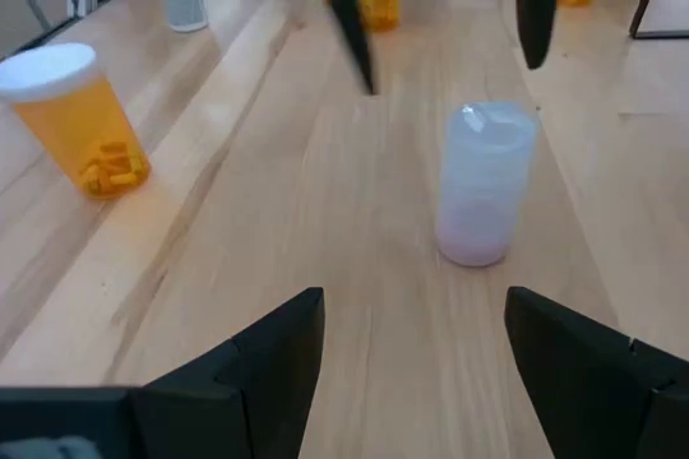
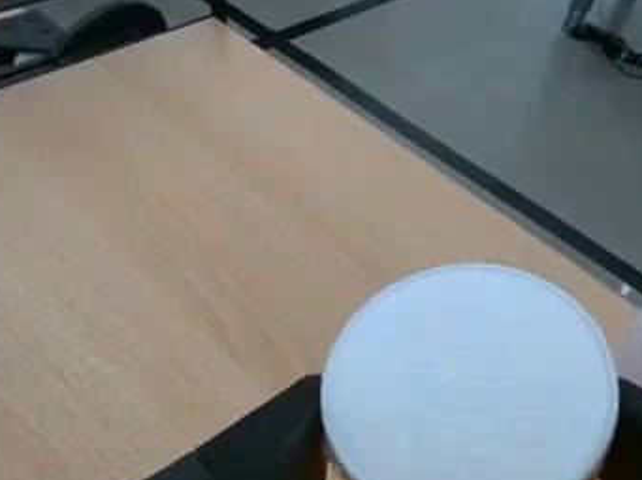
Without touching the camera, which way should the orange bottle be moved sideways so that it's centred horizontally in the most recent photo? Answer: Left
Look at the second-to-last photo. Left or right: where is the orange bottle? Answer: Left
